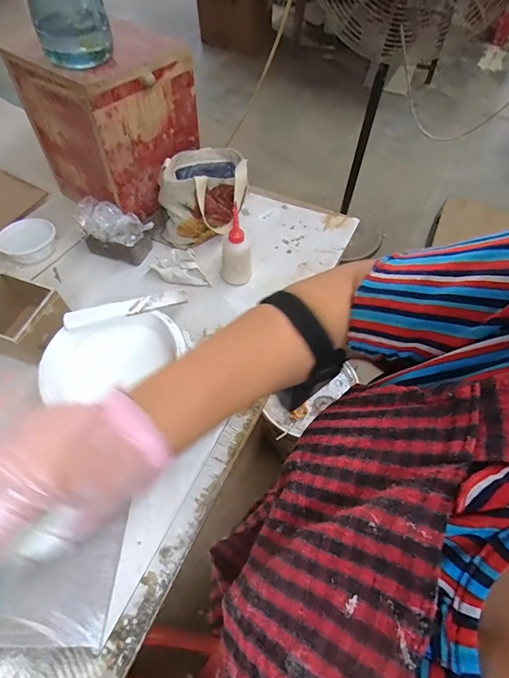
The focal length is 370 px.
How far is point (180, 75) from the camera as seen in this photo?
72.5cm

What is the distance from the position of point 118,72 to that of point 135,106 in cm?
5.6

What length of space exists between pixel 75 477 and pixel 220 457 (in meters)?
0.417

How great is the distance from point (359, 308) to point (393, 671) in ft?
0.665

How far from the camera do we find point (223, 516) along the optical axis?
3.967 feet

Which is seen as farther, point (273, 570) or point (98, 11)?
point (98, 11)

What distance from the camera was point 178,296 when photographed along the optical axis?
63.5cm

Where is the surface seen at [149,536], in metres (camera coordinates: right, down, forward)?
(-0.150, 0.281, 0.529)

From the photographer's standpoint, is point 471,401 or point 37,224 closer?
point 471,401

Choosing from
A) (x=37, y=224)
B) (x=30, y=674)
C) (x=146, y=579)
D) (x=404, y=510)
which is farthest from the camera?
(x=37, y=224)

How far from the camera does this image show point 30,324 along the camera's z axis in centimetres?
60.2

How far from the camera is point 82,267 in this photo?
800 mm

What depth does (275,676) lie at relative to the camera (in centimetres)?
17.5

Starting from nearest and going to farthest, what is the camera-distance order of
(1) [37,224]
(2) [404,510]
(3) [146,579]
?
(2) [404,510] → (3) [146,579] → (1) [37,224]

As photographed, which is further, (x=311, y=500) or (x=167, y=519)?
(x=167, y=519)

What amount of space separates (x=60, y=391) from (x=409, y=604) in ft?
1.895

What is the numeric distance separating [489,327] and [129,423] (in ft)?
0.680

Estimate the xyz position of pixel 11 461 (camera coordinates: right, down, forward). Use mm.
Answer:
(-124, 62, 189)

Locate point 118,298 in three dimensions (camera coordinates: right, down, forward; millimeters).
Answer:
(-283, -84, 770)

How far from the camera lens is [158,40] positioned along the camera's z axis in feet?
2.332

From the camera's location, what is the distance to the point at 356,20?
1.113 meters

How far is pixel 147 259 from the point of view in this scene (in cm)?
82.3

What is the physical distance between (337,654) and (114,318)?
1.896ft
